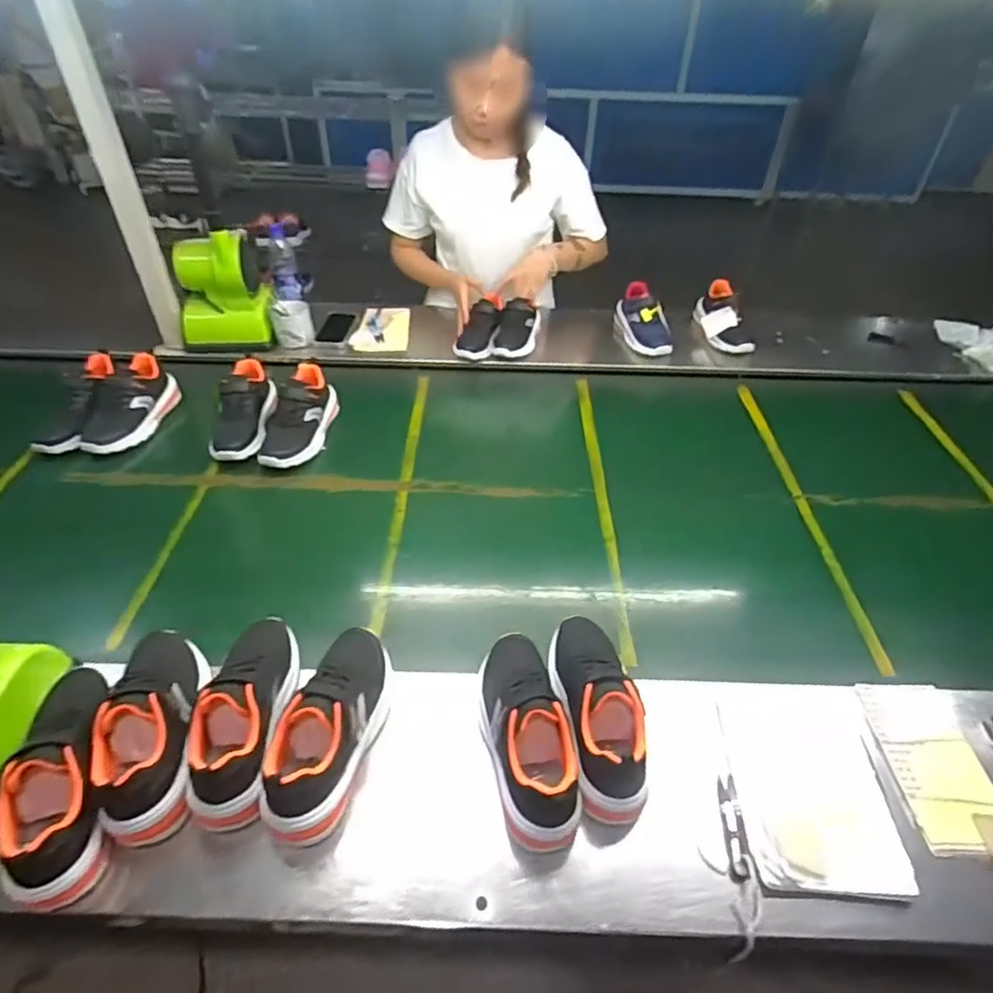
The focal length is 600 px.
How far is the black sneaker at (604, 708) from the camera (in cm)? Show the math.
Opposite edges: (577, 616), (631, 825)
Actual size across the view ≈ 24.4 cm
Size in the image = √((631 - 577)² + (825 - 616)²) = 216 px
Distance = focal length × actual size / size in the image = 600 × 24.4 / 216 = 67.8 cm
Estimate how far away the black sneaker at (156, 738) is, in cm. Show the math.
Opposite edges: (163, 631), (127, 847)
Actual size across the view ≈ 24.1 cm
Size in the image = √((163 - 127)² + (847 - 631)²) = 219 px
Distance = focal length × actual size / size in the image = 600 × 24.1 / 219 = 66.0 cm
